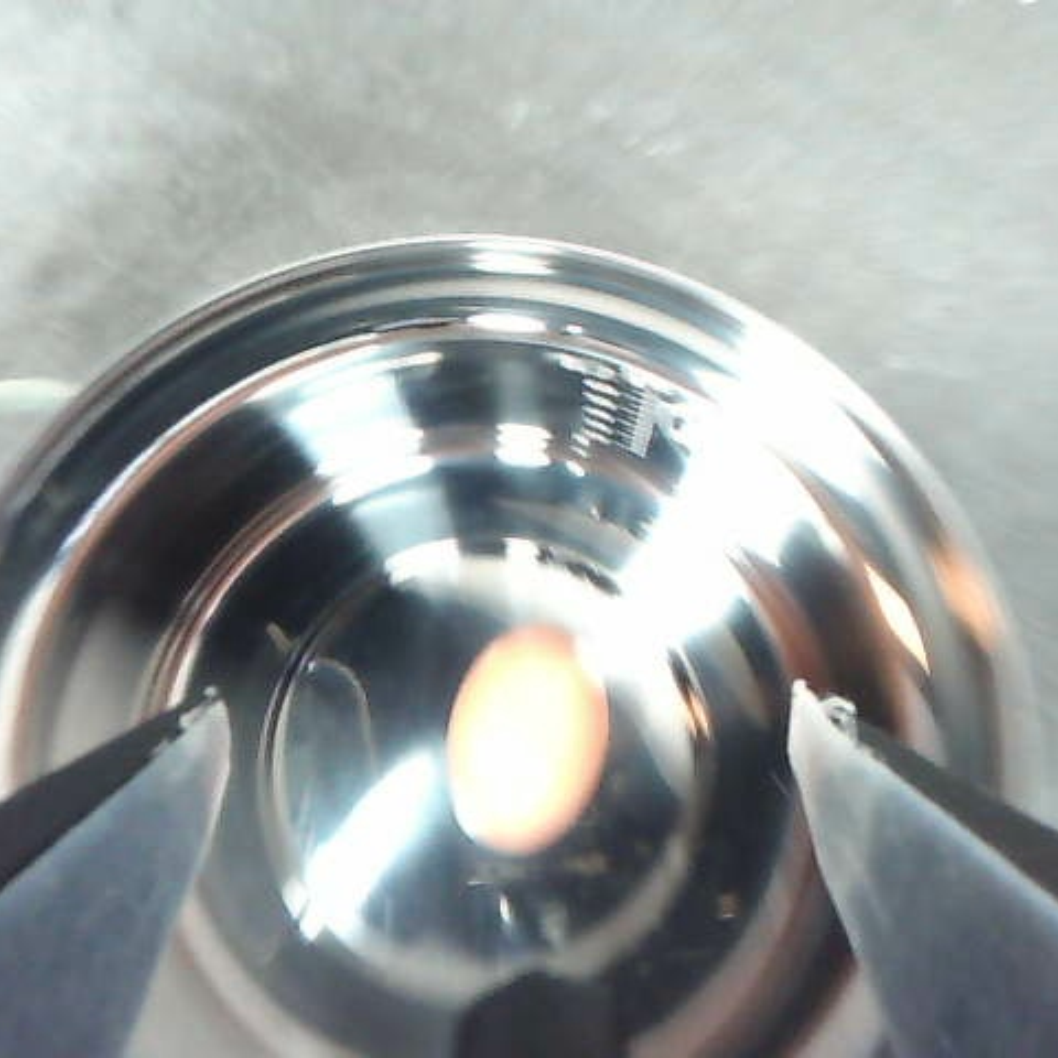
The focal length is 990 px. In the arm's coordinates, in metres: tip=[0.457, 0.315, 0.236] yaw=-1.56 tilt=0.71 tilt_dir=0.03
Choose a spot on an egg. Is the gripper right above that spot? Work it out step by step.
Egg: pixel (527, 739)
Going straight down, the gripper lands at: (531, 797)
Offset right in the picture ≈ -0.001 m
Offset up in the picture ≈ 0.015 m
Picture right, in the arm's axes = (cos(yaw), sin(yaw)) = (cos(-1.56), sin(-1.56)) = (0.011, -1.000)
Picture up, in the arm's axes = (-sin(yaw), cos(yaw)) = (1.000, 0.011)
Move = offset right · picture right + offset up · picture up = -0.001 · (0.011, -1.000) + 0.015 · (1.000, 0.011) = (0.015, 0.001) m
Goal = tip + move = (0.457, 0.315) + (0.015, 0.001) = (0.472, 0.316) m
Length of the move = √(0.015² + 0.001²) = 0.015 m
Lined up (within 0.02 m)? 0.015 < 0.02, so yes
